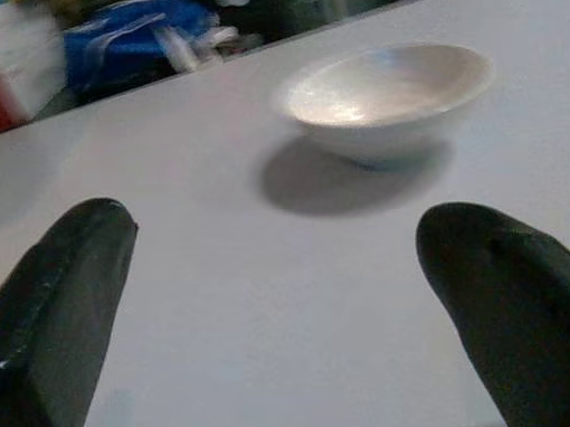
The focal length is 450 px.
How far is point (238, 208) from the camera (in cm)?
35.4
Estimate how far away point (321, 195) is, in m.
0.334
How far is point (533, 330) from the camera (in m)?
0.068
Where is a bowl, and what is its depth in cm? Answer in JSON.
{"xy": [382, 106], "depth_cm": 37.9}
